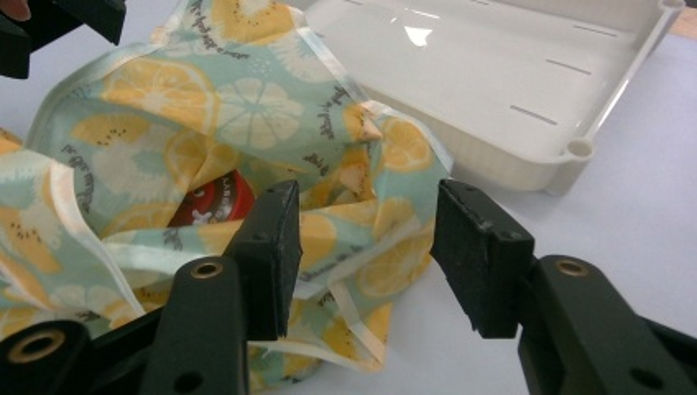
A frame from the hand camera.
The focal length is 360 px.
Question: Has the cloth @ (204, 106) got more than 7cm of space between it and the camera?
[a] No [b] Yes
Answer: b

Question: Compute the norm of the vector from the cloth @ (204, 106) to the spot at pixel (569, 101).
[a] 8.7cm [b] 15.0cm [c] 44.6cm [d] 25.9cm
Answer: d

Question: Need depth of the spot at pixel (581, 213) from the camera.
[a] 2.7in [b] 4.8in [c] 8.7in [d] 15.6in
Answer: c

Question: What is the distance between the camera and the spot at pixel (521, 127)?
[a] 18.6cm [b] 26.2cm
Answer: b

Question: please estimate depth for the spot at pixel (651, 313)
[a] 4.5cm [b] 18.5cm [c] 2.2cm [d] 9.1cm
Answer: b

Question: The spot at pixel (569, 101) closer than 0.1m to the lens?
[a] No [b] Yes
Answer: a

